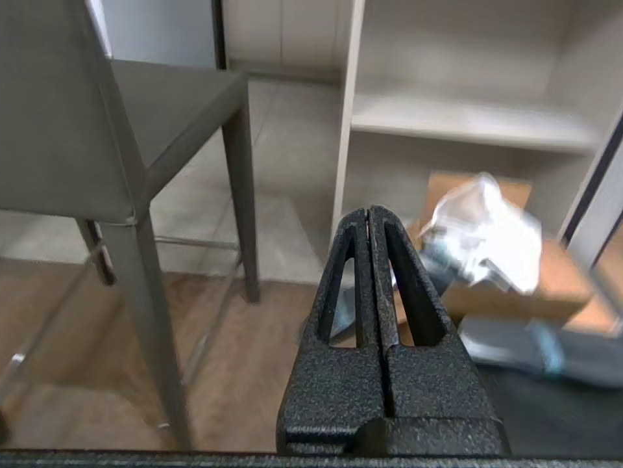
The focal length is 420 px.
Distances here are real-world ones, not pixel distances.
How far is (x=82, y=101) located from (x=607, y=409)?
2.489 feet

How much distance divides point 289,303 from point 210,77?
0.588 metres

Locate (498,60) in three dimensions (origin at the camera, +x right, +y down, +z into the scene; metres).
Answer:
(0.499, -0.462, 1.079)

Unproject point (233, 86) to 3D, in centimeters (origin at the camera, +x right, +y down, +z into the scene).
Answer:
(-12.4, -23.7, 67.7)

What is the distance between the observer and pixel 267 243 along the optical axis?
126.1 centimetres

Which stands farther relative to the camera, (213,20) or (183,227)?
(213,20)

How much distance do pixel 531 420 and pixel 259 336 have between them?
597mm

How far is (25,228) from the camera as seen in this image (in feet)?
4.147

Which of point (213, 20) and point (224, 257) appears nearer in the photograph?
point (224, 257)

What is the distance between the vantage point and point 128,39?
8.015ft

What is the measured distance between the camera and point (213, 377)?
2.925 feet

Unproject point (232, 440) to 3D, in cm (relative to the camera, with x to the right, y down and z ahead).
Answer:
(-14.8, 38.7, 78.6)

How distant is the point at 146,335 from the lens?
1.722ft

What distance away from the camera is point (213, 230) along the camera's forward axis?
130.6cm

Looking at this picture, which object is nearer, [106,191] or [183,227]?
[106,191]

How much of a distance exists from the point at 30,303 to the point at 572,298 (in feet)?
3.823

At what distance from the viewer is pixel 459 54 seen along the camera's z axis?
42.62 inches

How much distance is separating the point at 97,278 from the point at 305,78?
6.138ft

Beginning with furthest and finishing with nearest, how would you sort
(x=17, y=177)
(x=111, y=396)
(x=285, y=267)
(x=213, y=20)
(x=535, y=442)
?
(x=213, y=20), (x=285, y=267), (x=111, y=396), (x=535, y=442), (x=17, y=177)

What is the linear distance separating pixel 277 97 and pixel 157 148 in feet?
6.326

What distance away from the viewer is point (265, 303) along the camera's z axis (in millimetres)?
1064

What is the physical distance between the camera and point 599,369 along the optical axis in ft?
1.934

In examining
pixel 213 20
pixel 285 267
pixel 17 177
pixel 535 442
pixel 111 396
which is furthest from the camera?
pixel 213 20
